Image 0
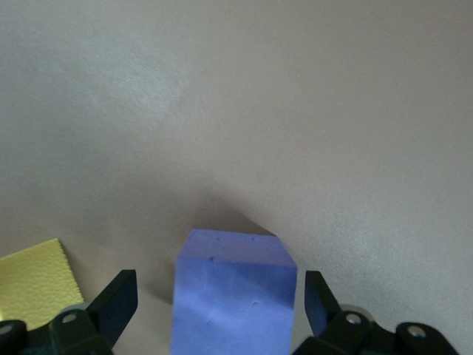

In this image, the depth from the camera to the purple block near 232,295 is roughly 13.8 cm.
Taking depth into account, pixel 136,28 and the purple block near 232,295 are 17.6 cm apart.
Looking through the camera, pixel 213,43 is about 19.0 cm away.
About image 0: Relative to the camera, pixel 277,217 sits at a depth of 19.8 cm.
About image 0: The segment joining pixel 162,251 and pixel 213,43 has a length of 14.5 cm.
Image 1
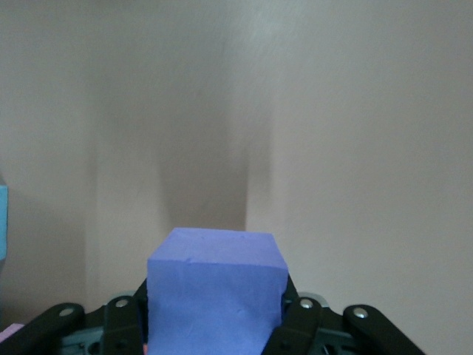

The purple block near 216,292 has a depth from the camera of 11.9 cm.
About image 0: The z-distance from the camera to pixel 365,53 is 19.4 cm.
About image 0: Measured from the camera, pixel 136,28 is 18.8 cm away.
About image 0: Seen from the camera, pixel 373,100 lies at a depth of 19.6 cm.
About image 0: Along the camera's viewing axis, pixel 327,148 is 19.7 cm out.
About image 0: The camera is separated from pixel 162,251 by 19.6 cm.
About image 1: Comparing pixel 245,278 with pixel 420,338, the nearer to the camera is pixel 245,278.
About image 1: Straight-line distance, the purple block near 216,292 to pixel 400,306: 21.1 cm.
